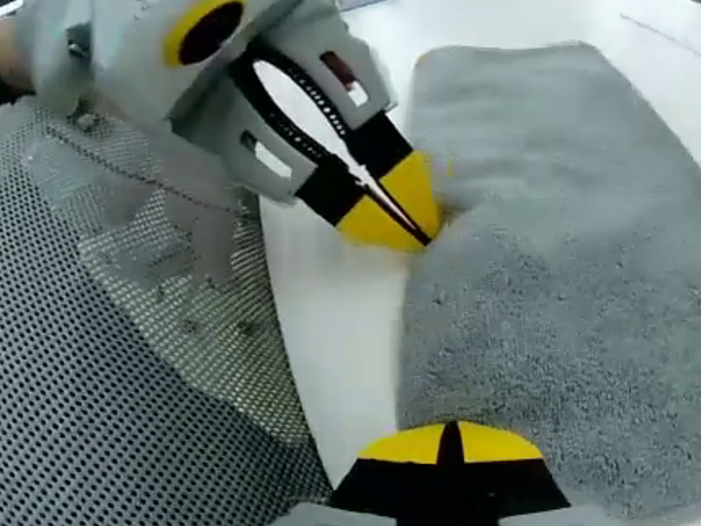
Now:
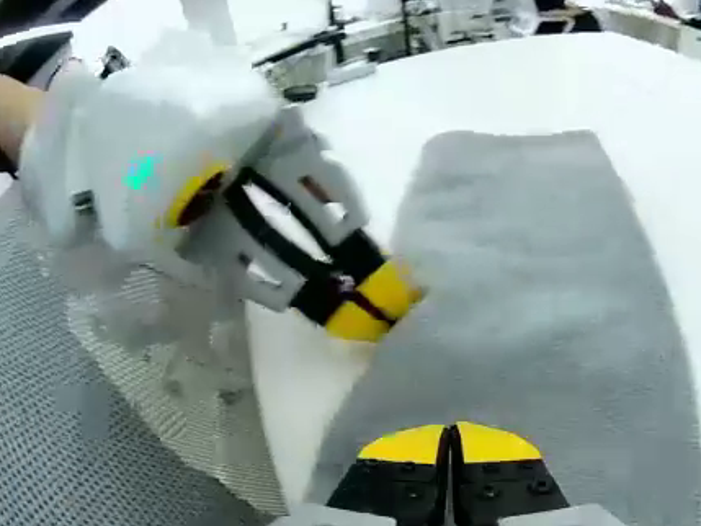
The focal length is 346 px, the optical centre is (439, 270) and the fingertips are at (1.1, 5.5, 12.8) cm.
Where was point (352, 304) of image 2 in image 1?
[370, 202]
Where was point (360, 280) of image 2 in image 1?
[380, 174]
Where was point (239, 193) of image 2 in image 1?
[248, 70]
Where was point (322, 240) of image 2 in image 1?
[341, 123]
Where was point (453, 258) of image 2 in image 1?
[474, 162]
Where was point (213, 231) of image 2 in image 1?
[217, 107]
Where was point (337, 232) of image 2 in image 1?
[358, 115]
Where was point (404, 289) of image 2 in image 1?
[430, 188]
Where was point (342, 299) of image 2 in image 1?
[359, 196]
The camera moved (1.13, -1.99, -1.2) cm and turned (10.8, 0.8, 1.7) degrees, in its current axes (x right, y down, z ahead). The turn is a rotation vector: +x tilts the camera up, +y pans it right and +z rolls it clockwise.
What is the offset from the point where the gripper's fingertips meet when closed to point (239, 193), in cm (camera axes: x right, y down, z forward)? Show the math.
In image 1: (248, 70)
Lens distortion: too large to triangulate
Depth by eye ≈ 14.3 cm
Right of the camera ≈ -9.6 cm
Down from the camera ≈ -3.7 cm
From the fingertips = (right, down, depth) - fingertips = (-9.6, -3.7, 14.3) - (1.1, 5.5, 12.8) = (-10.7, -9.2, 1.5) cm
Between the fingers? no
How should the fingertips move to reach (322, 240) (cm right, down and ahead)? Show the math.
In image 1: (341, 123)
Lens distortion: too large to triangulate
Depth by eye ≈ 15.7 cm
Right of the camera ≈ -5.5 cm
Down from the camera ≈ -1.4 cm
From the fingertips = (right, down, depth) - fingertips = (-5.5, -1.4, 15.7) - (1.1, 5.5, 12.8) = (-6.6, -6.9, 2.9) cm
Between the fingers? no
